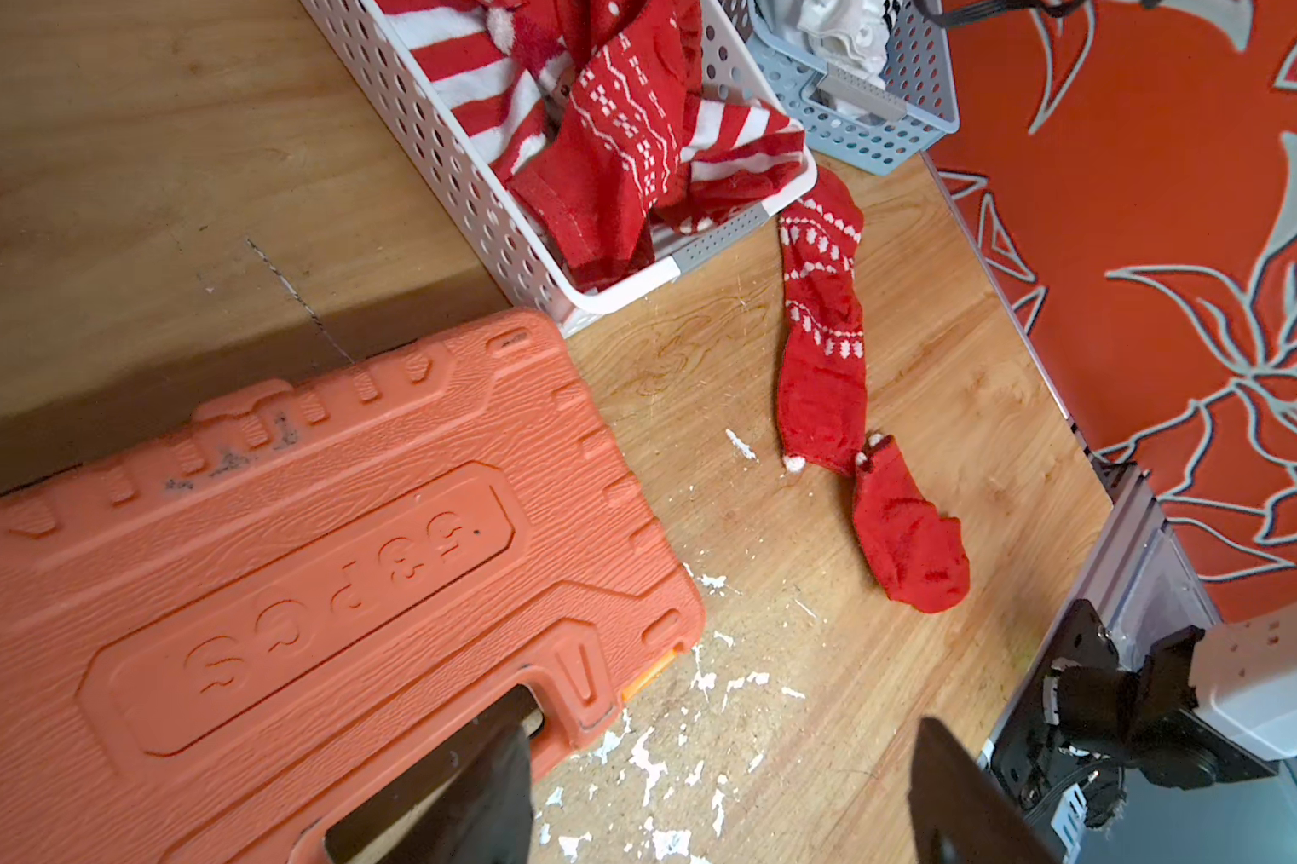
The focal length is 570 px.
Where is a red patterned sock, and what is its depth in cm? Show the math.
Location: (823, 360)
Edges: (821, 169), (821, 464)
Apparent span = 464 - 169 = 295 px
Real span ~ 24.4 cm
Depth = focal length * real span / apparent span = 570 * 24.4 / 295 = 47.1 cm
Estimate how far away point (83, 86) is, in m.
0.267
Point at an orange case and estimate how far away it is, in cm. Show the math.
Location: (193, 637)
Edges: (145, 445), (323, 834)
Apparent span = sqrt((323 - 145)**2 + (834 - 445)**2) = 428 px
Real span ~ 14.7 cm
Depth = focal length * real span / apparent span = 570 * 14.7 / 428 = 19.6 cm
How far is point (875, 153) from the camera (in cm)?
51.6
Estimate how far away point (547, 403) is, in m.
0.284
